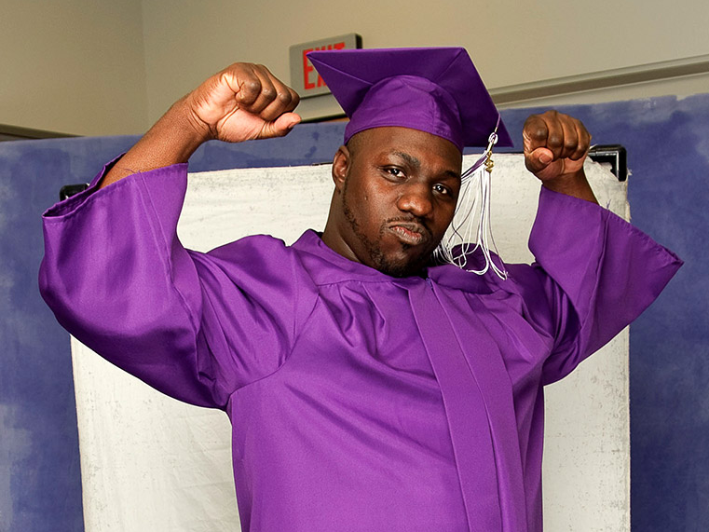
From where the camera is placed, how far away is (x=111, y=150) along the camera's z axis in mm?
2249

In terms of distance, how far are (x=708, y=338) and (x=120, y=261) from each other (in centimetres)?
164

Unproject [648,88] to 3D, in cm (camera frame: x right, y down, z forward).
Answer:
(95, -57, 273)

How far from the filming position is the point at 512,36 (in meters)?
2.93

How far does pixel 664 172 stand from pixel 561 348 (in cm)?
96

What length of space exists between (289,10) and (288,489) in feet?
9.01

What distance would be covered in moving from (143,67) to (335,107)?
3.22ft

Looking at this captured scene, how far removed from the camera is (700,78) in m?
2.63

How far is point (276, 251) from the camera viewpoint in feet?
3.80

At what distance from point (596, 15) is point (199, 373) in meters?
2.17

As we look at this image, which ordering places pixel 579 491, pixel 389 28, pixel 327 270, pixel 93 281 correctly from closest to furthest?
1. pixel 93 281
2. pixel 327 270
3. pixel 579 491
4. pixel 389 28

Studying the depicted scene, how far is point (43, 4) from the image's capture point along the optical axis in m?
3.26

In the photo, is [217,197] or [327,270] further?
[217,197]

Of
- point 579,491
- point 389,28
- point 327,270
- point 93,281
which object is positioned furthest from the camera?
point 389,28

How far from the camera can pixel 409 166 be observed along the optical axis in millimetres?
1223

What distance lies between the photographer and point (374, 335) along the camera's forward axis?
3.75ft

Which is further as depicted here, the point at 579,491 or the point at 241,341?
the point at 579,491

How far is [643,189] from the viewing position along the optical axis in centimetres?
217

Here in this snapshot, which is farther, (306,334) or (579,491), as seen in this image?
(579,491)

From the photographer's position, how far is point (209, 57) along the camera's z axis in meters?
3.67

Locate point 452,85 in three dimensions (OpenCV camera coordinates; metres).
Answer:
(0.15, -0.27, 1.28)

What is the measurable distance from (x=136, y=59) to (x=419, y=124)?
2835mm

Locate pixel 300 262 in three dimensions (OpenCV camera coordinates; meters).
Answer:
(-0.07, -0.01, 1.17)
